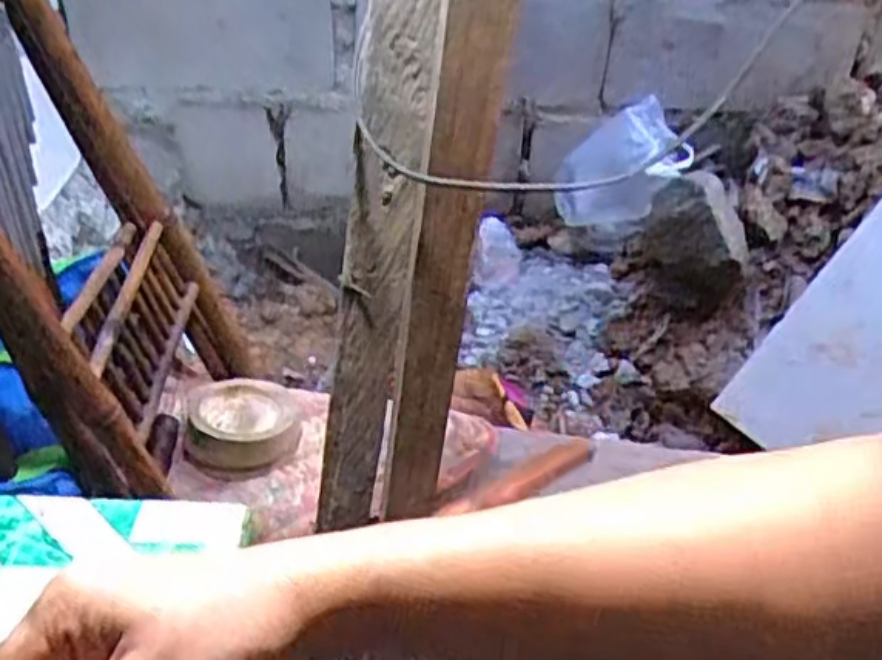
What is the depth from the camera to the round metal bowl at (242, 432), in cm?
88.9
